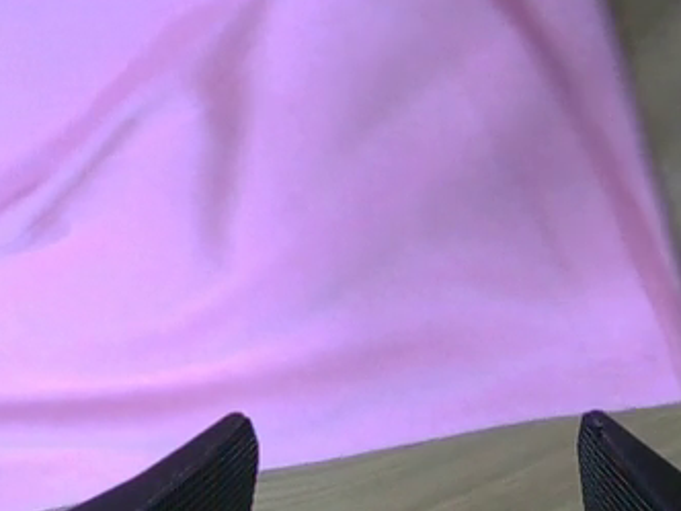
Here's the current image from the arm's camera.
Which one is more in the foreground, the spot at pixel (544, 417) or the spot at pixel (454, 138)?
The spot at pixel (454, 138)
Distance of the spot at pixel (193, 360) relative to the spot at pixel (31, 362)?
2.4 inches
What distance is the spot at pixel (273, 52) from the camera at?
7.4 inches
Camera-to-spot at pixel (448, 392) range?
8.9 inches
